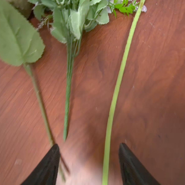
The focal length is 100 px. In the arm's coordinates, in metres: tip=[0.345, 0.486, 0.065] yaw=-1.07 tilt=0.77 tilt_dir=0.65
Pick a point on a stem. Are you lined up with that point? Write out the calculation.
Stem: at (115, 95)
Spot straight below the gripper: (92, 141)
Gap right in the picture ≈ 0.033 m
Gap up in the picture ≈ 0.057 m
Picture right, in the arm's axes = (cos(yaw), sin(yaw)) = (cos(-1.07), sin(-1.07)) = (0.480, -0.877)
Picture up, in the arm's axes = (-sin(yaw), cos(yaw)) = (0.877, 0.480)
Move = gap right × picture right + gap up × picture up = 0.033 × (0.480, -0.877) + 0.057 × (0.877, 0.480) = (0.066, -0.002) m
Target = tip + move = (0.345, 0.486) + (0.066, -0.002) = (0.411, 0.484) m
Distance to move = √(0.066² + (-0.002)²) = 0.066 m
Lined up (within 0.02 m)? 0.066 ≥ 0.02, so no
